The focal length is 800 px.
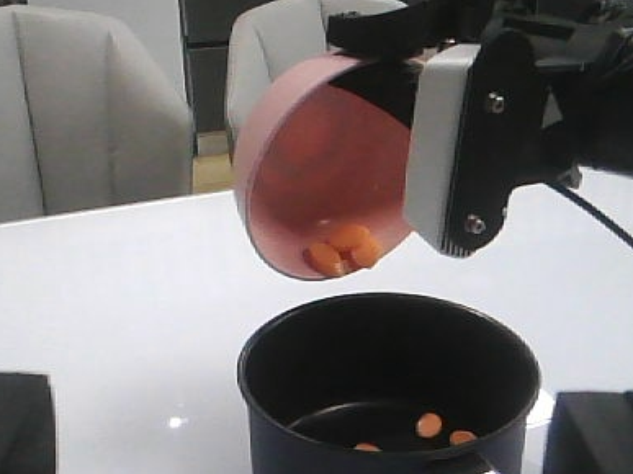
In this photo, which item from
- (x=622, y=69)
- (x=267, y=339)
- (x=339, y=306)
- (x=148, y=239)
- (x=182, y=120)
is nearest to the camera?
(x=622, y=69)

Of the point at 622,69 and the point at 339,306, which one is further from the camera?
the point at 339,306

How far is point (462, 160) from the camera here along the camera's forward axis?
0.271 m

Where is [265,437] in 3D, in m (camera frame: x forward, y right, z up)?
(0.423, -0.027, -0.106)

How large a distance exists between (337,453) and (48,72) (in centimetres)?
110.0

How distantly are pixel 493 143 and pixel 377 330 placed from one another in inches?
10.64

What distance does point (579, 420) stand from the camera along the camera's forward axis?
9.2 centimetres

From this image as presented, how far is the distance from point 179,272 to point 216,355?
16.3cm

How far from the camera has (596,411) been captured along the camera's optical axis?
98 millimetres

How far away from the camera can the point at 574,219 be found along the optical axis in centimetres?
86.4

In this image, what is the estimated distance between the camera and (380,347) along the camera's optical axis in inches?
20.95

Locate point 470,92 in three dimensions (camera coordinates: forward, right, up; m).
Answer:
(0.263, 0.050, 0.047)

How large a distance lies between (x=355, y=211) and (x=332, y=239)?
24 millimetres

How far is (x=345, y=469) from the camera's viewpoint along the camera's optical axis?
0.389 m

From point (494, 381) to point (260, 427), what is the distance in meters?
0.148

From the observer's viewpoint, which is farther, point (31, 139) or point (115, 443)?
point (31, 139)

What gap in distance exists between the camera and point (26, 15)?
4.370ft

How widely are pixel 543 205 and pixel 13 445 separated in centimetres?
87.6

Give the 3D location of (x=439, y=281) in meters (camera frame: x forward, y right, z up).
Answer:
(0.736, 0.112, -0.041)

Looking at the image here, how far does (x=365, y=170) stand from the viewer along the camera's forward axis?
18.34 inches

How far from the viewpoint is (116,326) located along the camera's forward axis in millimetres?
676

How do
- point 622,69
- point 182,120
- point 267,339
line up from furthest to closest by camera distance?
1. point 182,120
2. point 267,339
3. point 622,69

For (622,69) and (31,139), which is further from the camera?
(31,139)
